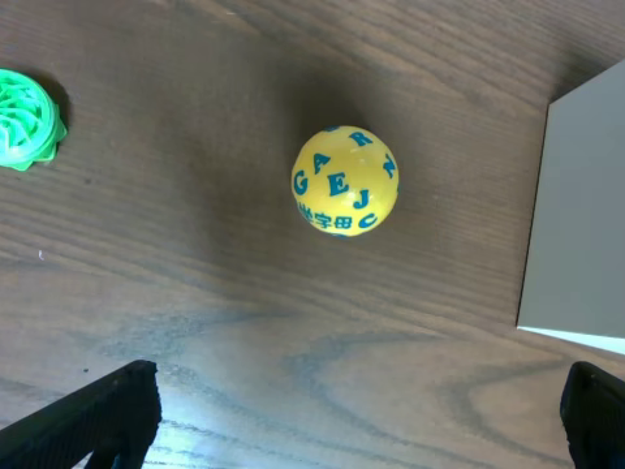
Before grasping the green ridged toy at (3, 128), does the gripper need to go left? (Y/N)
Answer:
Y
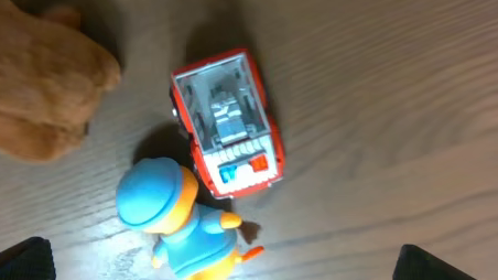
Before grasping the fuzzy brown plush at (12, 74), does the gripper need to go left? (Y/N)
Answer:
Y
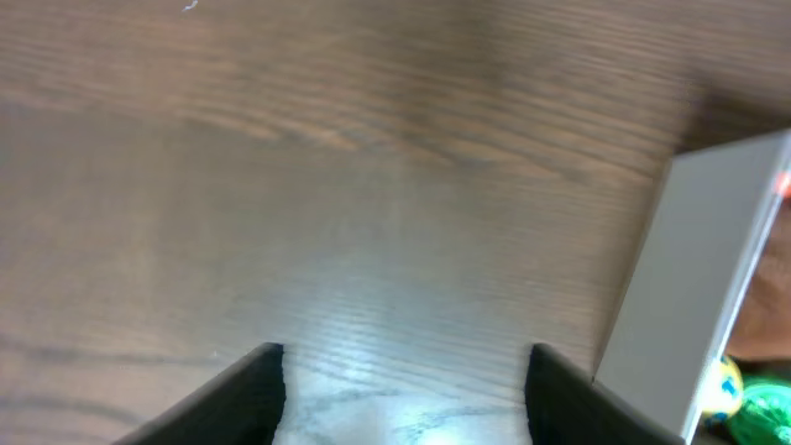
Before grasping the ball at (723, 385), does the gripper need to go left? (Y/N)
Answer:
N
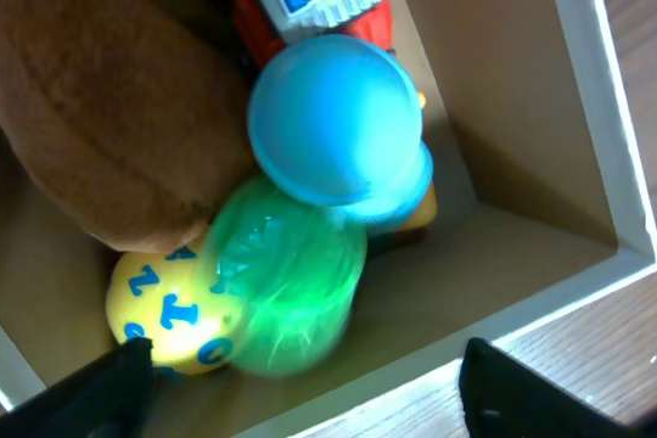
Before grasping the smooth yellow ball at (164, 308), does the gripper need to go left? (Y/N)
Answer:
Y
